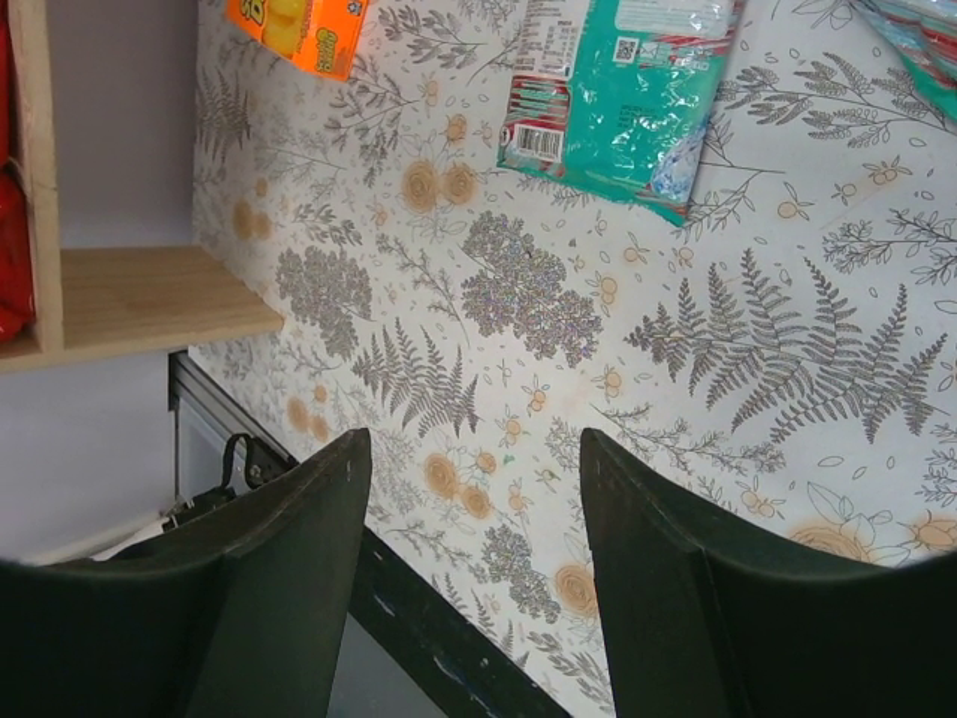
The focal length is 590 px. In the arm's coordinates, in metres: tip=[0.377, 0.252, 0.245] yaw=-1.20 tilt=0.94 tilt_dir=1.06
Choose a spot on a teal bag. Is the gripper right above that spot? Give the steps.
Teal bag: at (616, 78)
Going straight down, the gripper lands at: (752, 337)
Offset right in the picture ≈ -0.072 m
Offset up in the picture ≈ 0.137 m
Picture right, in the arm's axes = (cos(yaw), sin(yaw)) = (cos(-1.20), sin(-1.20)) = (0.362, -0.932)
Picture up, in the arm's axes = (-sin(yaw), cos(yaw)) = (0.932, 0.362)
Move = offset right × picture right + offset up × picture up = -0.072 × (0.362, -0.932) + 0.137 × (0.932, 0.362) = (0.102, 0.117) m
Target = tip + move = (0.377, 0.252) + (0.102, 0.117) = (0.479, 0.369) m
Length of the move = √(0.102² + 0.117²) = 0.155 m
Lined up (within 0.02 m)? 0.155 ≥ 0.02, so no
